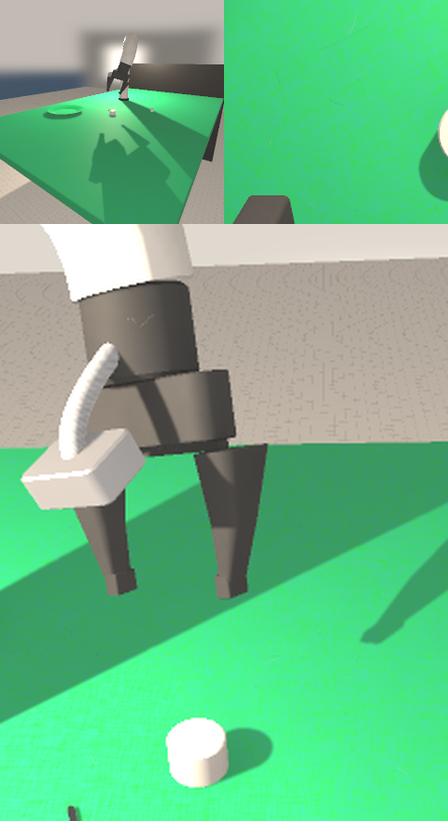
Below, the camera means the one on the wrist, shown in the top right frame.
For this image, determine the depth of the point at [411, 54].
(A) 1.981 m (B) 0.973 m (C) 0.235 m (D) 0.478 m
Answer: (C)
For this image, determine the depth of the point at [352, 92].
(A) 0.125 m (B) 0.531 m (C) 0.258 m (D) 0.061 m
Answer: (C)
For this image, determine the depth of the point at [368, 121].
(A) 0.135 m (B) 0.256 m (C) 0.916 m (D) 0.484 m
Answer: (B)
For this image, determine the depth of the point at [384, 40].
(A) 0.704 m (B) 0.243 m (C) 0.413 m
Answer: (B)
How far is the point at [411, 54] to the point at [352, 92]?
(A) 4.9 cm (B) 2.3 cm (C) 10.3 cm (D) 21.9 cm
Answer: (A)
